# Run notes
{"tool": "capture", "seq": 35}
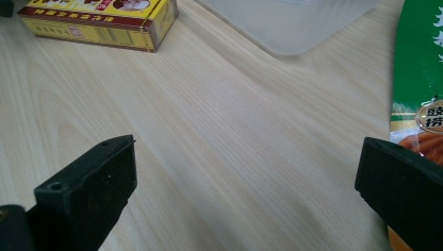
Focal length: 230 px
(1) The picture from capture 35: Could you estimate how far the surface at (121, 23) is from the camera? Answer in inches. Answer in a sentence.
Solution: The camera is separated from the surface at (121, 23) by 7.0 inches.
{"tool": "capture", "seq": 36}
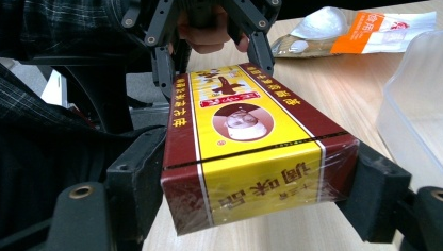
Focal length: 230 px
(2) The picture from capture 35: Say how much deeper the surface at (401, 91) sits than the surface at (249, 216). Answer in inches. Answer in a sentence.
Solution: The surface at (401, 91) is more remote from the camera than the surface at (249, 216) by 1.3 inches.
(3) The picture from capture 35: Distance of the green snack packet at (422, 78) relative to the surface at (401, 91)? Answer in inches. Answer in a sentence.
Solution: From the surface at (401, 91) to the green snack packet at (422, 78) it is 0.7 inches.
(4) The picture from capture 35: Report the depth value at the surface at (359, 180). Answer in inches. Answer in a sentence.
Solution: Measured from the camera, the surface at (359, 180) is 3.4 inches away.
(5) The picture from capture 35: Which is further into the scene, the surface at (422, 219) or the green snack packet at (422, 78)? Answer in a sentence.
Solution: Seen from the camera, of the surface at (422, 219) and the green snack packet at (422, 78) the further one is the green snack packet at (422, 78).
